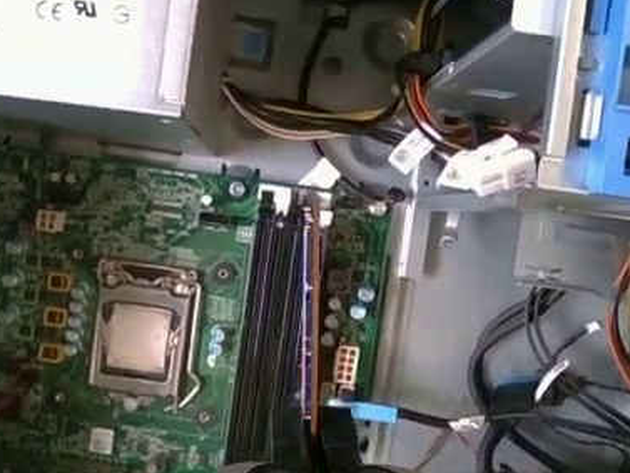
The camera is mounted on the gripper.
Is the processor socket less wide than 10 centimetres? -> yes
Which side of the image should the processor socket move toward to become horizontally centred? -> right
